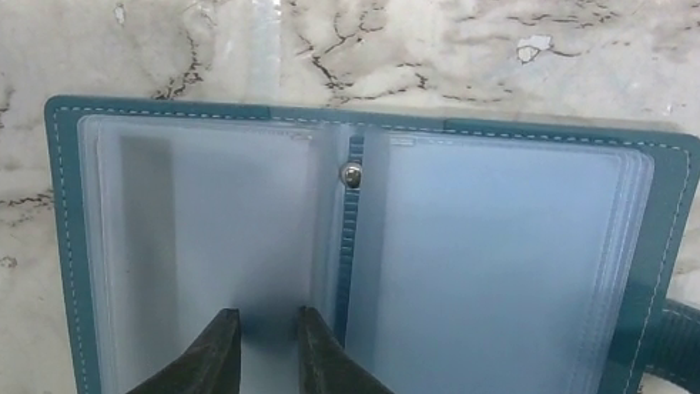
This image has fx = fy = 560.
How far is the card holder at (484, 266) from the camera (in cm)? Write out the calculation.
Actual span ≈ 16.0 cm
Edge pixels: (63, 267), (662, 301)
Apparent span = sqrt((662 - 63)^2 + (301 - 267)^2) = 600 px
Distance from the camera = focal length * actual span / apparent span = 560 * 16.0 / 600 = 14.9 cm
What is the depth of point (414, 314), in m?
0.145
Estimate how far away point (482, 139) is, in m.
0.132
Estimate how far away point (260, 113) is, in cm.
13.9
